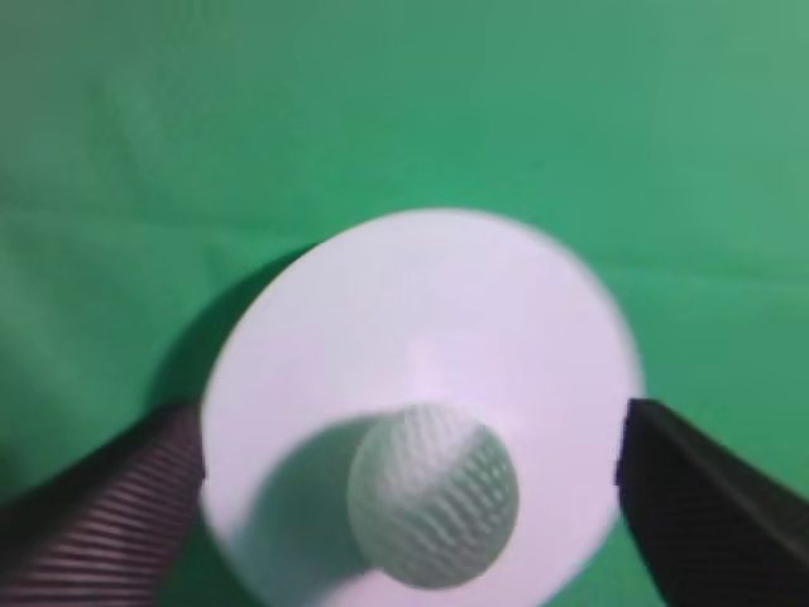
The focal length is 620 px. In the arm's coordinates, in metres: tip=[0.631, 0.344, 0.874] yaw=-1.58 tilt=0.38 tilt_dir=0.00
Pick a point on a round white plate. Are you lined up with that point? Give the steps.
Round white plate: pixel (431, 304)
Where the gripper would land: (413, 396)
Gap right in the picture ≈ 0.005 m
Gap up in the picture ≈ 0.026 m
Picture right, in the arm's axes = (cos(yaw), sin(yaw)) = (cos(-1.58), sin(-1.58)) = (-0.009, -1.000)
Picture up, in the arm's axes = (-sin(yaw), cos(yaw)) = (1.000, -0.009)
Move = gap right × picture right + gap up × picture up = 0.005 × (-0.009, -1.000) + 0.026 × (1.000, -0.009) = (0.026, -0.005) m
Goal = tip + move = (0.631, 0.344) + (0.026, -0.005) = (0.657, 0.339) m
Distance to move = √(0.026² + (-0.005)²) = 0.026 m
Lined up (within 0.02 m)? 0.026 ≥ 0.02, so no
